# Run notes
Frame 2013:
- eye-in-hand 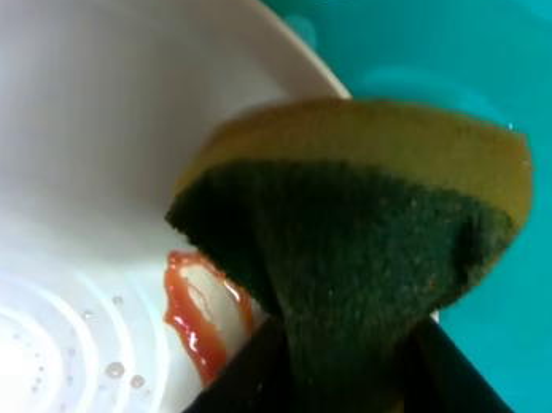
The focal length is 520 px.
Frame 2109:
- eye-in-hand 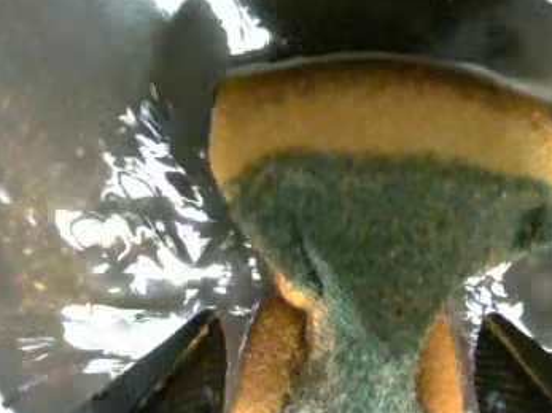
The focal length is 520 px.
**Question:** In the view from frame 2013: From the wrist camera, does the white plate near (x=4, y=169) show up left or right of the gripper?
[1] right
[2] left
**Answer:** [2] left

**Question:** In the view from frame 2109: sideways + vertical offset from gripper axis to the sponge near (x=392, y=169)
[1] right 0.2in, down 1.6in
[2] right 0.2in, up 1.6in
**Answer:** [2] right 0.2in, up 1.6in

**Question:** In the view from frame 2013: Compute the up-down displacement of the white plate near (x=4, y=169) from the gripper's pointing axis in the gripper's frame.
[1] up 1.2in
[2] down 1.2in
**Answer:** [1] up 1.2in

